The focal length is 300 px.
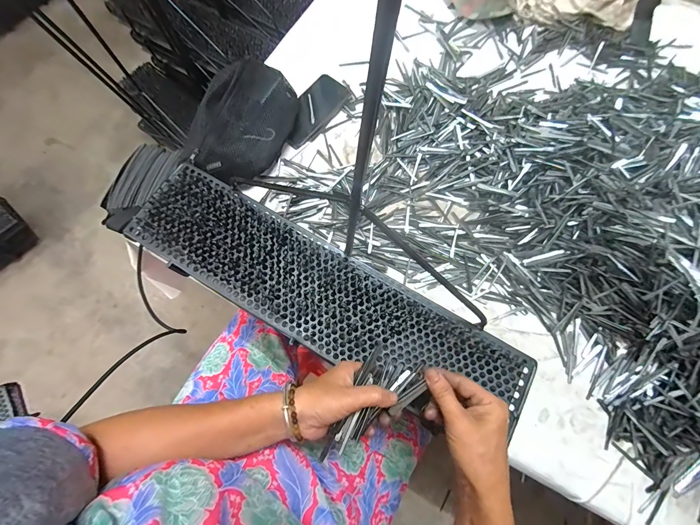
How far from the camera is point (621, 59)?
0.636m

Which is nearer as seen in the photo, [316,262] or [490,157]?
[316,262]

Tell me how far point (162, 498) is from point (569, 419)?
1.756ft

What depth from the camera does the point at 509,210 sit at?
0.521 meters

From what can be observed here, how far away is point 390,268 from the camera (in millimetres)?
507

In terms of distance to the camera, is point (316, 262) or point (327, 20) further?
point (327, 20)

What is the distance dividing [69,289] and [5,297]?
0.235 meters

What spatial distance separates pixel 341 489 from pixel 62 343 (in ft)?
3.827

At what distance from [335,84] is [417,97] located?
0.575ft

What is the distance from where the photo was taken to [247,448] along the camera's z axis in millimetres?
321

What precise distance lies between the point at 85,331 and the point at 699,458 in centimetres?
157.0

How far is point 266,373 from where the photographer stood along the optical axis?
1.669 ft

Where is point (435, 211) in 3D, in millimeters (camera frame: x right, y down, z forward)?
(157, -94, 544)

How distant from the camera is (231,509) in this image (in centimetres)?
25.3

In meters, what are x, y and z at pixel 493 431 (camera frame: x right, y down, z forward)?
(0.140, 0.165, 0.288)

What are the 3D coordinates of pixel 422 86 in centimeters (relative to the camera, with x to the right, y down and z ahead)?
(15.2, -36.9, 62.1)

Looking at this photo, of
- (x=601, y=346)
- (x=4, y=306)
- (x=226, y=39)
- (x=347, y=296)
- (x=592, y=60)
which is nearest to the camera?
(x=347, y=296)

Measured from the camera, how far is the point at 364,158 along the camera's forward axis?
0.736 feet

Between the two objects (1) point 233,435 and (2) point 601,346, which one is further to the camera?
(2) point 601,346

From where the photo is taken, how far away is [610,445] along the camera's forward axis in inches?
17.48

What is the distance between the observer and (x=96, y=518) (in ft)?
0.688

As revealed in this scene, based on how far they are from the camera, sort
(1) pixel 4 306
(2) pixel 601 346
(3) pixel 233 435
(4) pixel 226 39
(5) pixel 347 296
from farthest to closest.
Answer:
(1) pixel 4 306 > (4) pixel 226 39 > (2) pixel 601 346 > (5) pixel 347 296 > (3) pixel 233 435

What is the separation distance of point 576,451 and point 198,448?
1.701ft
